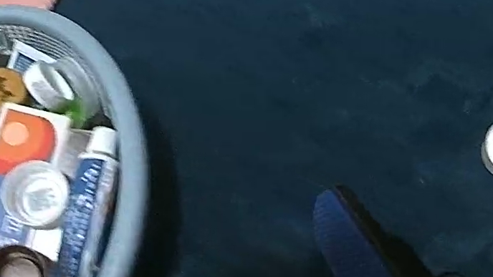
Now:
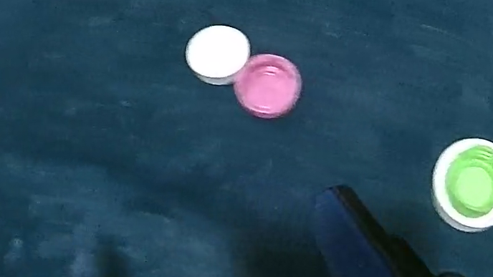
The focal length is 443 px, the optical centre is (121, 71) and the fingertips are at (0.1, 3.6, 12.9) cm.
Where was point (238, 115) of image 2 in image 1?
out of view
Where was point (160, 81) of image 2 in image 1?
[452, 165]
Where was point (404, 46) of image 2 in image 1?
out of view
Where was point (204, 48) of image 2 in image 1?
out of view
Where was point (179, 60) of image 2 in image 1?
[469, 146]
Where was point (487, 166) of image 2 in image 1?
out of view
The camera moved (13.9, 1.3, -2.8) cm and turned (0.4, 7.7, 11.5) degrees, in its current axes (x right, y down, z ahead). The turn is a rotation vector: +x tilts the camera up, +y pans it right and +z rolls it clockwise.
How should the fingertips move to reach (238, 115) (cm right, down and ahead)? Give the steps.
Match in image 1: out of view, so can't triangulate
Depth ≈ 20.8 cm
Right of the camera ≈ 5.7 cm
Down from the camera ≈ 2.1 cm
From the fingertips = (right, down, depth) − fingertips = (5.7, 2.1, 20.8) − (0.1, 3.6, 12.9) = (5.6, -1.5, 7.9) cm
Would the fingertips close on that exact spot? no
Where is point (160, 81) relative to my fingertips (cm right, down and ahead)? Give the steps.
Match in image 1: (452, 165)
Lens distortion: too large to triangulate
Depth ≈ 23.7 cm
Right of the camera = (x − centre x) × depth / focal length = (160 − 121) × 23.7 / 443 = 2.1 cm
Down from the camera = (y − centre y) × depth / focal length = (81 − 71) × 23.7 / 443 = 0.5 cm
From the fingertips = (right, down, depth) − fingertips = (2.1, 0.5, 23.7) − (0.1, 3.6, 12.9) = (2.0, -3.1, 10.8) cm
Would the fingertips close on that exact spot? no
